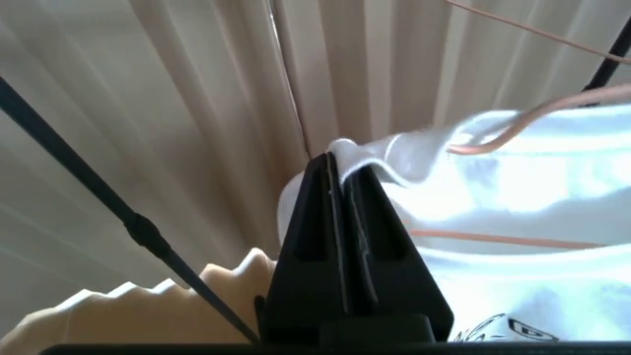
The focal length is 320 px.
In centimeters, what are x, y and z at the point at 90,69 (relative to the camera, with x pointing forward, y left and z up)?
(62.2, 43.4, 20.8)

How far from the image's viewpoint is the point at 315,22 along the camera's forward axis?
683 millimetres

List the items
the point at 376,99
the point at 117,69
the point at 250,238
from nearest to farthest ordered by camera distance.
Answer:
the point at 117,69
the point at 376,99
the point at 250,238

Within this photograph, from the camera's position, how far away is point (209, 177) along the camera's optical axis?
909mm

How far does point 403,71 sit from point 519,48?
11.99 inches

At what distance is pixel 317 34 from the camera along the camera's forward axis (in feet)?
2.312

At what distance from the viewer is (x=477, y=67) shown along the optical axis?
0.837 meters

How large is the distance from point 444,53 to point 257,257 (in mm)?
970

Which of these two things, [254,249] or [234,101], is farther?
[254,249]

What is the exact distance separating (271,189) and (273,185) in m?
0.019

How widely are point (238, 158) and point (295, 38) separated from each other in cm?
35.7

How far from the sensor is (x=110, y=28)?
577 mm

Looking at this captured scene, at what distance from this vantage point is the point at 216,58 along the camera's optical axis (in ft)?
2.276

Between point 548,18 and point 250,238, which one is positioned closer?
point 548,18

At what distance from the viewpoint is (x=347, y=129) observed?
36.31 inches

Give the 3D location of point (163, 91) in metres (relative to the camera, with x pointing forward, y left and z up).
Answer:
(0.697, 0.325, 0.185)

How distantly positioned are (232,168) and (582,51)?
99.4 cm

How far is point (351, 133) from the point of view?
93.3 centimetres

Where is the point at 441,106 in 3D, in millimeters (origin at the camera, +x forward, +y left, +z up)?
(916, -371, 198)

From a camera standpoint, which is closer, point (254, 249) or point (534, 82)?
point (534, 82)

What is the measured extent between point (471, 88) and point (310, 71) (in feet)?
1.519

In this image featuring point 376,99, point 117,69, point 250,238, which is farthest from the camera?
point 250,238

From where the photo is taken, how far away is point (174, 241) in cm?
107.6
